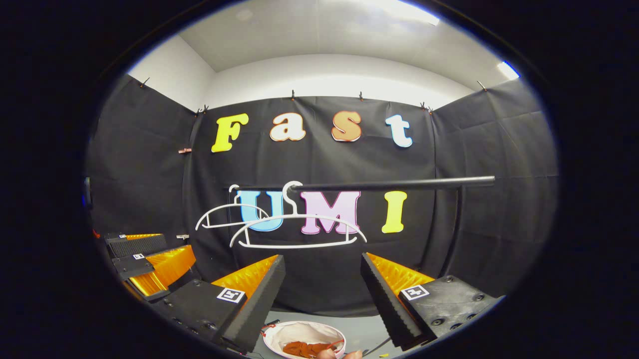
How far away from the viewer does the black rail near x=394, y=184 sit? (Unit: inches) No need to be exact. Roughly 10 inches
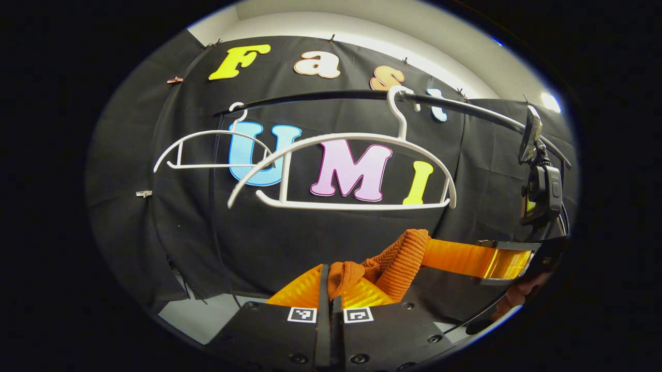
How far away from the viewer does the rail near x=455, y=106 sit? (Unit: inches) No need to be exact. Roughly 5 inches
